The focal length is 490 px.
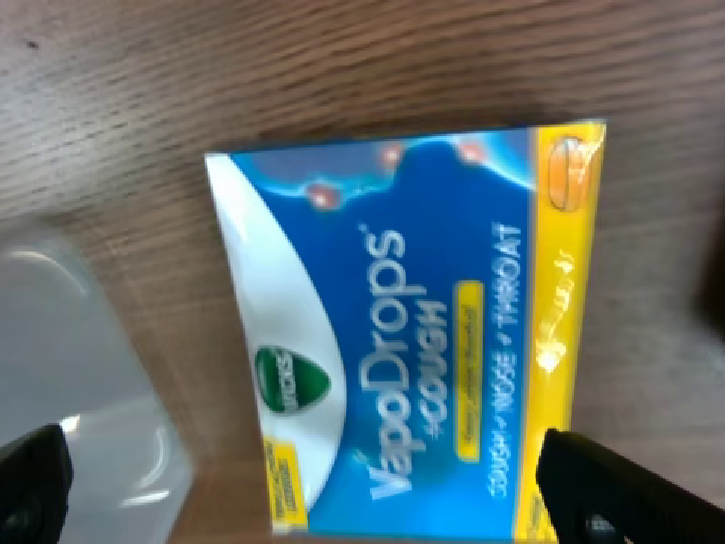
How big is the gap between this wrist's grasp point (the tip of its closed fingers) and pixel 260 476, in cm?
9.4

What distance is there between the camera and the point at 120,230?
14.6 centimetres

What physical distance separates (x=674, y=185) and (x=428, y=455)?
9.2 centimetres

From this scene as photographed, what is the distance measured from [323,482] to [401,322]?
0.053 m

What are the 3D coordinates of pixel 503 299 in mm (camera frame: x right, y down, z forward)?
(31, 6, 111)

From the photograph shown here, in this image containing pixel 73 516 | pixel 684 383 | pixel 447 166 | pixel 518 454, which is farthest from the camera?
pixel 73 516

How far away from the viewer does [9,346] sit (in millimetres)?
164

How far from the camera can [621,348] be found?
0.147 meters

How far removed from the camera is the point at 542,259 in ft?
0.356

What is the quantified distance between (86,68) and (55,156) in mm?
28

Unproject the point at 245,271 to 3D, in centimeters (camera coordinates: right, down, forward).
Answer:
(-2.8, 0.0, 11.5)

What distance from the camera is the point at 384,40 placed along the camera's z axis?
0.402 feet

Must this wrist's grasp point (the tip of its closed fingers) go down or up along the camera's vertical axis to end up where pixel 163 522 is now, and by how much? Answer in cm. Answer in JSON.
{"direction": "down", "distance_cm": 6.6}

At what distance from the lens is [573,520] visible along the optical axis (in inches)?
3.49

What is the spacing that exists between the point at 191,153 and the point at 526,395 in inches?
4.29

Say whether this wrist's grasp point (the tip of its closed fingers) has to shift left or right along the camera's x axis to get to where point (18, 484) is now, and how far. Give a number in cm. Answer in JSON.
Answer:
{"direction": "left", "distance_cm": 4.5}

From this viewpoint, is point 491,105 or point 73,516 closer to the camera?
point 491,105

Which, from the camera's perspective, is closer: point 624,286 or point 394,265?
point 394,265

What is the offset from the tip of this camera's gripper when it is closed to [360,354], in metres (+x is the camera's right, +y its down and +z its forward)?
(0.008, -0.015, 0.023)

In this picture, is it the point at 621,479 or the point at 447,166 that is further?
the point at 447,166

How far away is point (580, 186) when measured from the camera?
0.343 ft

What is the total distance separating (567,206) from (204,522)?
172 mm

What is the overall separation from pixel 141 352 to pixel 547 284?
0.128 m

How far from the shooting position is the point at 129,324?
15.7 centimetres

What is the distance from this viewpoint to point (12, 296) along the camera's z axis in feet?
0.514

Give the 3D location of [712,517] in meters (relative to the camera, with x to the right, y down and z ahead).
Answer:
(0.043, 0.031, 0.065)

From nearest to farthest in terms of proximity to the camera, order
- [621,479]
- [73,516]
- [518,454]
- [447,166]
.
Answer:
[621,479] < [447,166] < [518,454] < [73,516]
